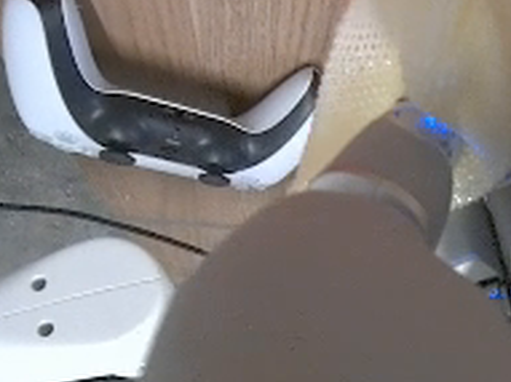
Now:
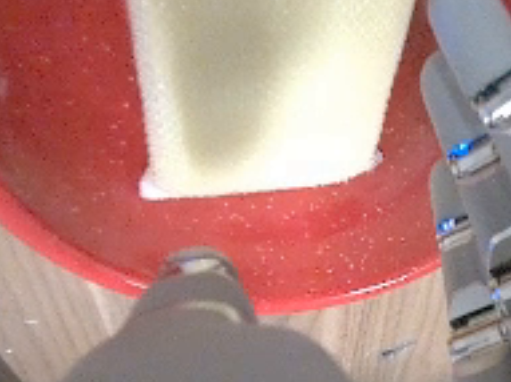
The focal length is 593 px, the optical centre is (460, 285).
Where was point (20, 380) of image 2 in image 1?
[103, 28]
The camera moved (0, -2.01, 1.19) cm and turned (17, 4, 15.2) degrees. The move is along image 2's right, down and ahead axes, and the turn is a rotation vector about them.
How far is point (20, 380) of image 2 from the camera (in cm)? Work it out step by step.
Same point in image 1: (103, 28)
Lens distortion: small, but non-square pixels can throw off triangulation
Estimated depth ≈ 29.9 cm
